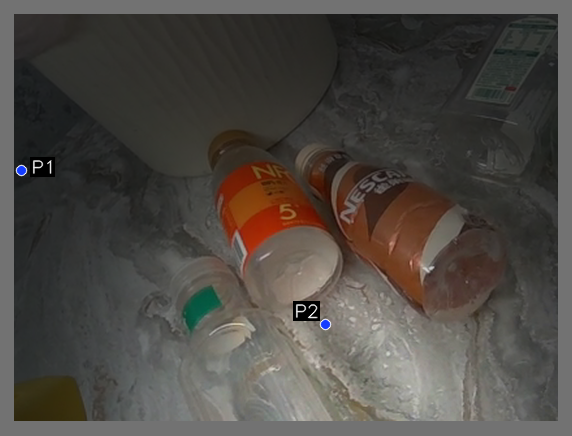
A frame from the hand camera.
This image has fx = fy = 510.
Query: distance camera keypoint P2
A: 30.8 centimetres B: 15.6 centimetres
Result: A: 30.8 centimetres
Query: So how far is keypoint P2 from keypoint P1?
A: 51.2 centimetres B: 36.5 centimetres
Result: A: 51.2 centimetres
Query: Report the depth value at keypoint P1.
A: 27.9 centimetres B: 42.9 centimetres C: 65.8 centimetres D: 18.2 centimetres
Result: C: 65.8 centimetres
